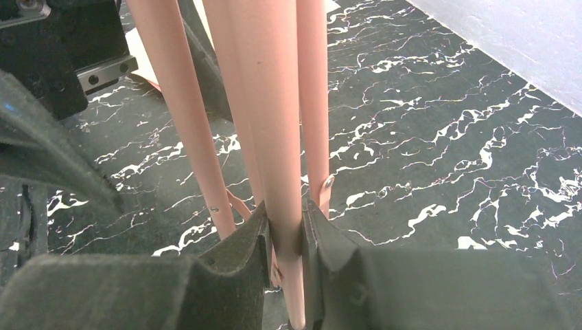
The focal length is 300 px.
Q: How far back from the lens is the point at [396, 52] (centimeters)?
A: 52.2 cm
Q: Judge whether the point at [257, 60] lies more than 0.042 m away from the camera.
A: yes
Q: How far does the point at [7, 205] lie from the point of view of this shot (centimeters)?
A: 36.7 cm
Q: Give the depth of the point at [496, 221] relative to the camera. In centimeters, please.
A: 33.5 cm
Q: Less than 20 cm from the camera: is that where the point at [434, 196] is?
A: no
